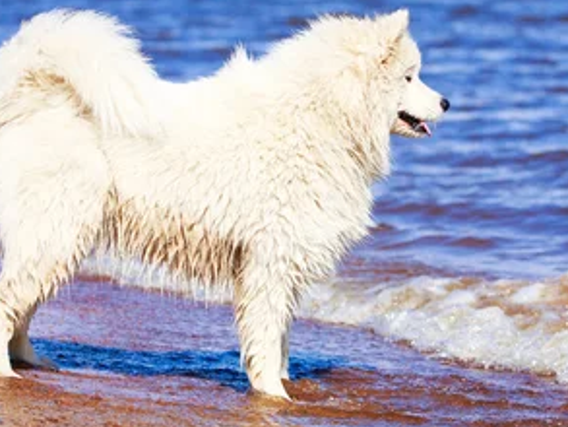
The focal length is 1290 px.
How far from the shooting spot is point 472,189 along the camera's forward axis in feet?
48.6

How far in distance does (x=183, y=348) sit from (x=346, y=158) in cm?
203

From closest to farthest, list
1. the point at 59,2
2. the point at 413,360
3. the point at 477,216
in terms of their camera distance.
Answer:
the point at 413,360, the point at 477,216, the point at 59,2

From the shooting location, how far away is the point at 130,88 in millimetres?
7274

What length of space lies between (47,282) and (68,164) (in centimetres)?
69

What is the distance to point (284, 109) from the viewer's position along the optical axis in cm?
763

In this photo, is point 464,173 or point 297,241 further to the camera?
point 464,173

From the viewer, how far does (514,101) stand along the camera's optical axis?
21625mm

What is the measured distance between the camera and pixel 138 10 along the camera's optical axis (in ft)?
151

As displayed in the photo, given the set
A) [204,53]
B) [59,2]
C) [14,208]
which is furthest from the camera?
[59,2]

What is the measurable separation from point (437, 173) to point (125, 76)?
9075mm

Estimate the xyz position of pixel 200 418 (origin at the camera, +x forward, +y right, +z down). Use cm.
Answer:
(687, -44, 108)

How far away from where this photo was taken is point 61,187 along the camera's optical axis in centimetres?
724

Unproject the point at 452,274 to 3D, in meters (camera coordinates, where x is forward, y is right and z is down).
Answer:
(11.08, 1.46, 0.53)

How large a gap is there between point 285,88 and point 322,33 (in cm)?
44

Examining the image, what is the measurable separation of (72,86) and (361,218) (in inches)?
73.7

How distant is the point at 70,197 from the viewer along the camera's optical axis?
7249 mm

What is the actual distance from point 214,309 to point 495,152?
767 centimetres

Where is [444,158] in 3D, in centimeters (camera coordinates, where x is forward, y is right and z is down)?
(1688, 212, -73)

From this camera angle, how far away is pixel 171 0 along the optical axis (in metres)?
52.5

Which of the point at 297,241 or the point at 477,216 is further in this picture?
the point at 477,216

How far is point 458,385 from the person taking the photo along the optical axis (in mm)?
8075

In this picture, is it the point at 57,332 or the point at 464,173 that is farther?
the point at 464,173
